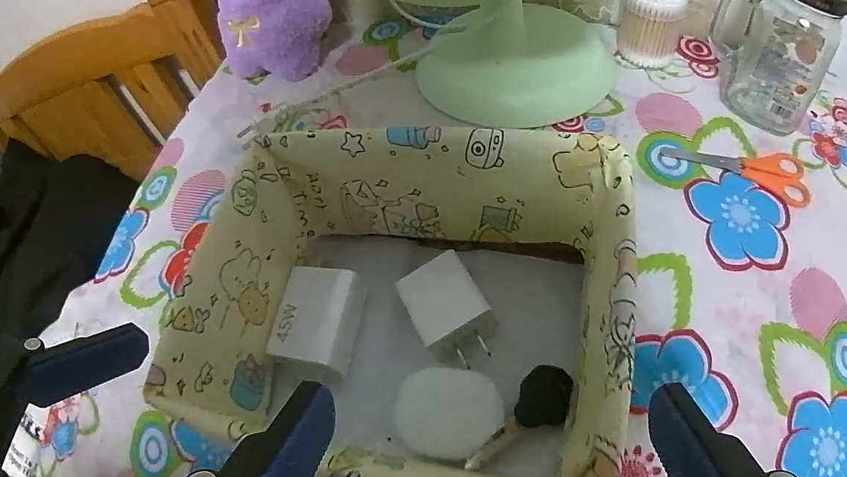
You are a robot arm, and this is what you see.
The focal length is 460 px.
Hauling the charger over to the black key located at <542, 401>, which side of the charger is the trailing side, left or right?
left
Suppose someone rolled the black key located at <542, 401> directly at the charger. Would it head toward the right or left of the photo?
left
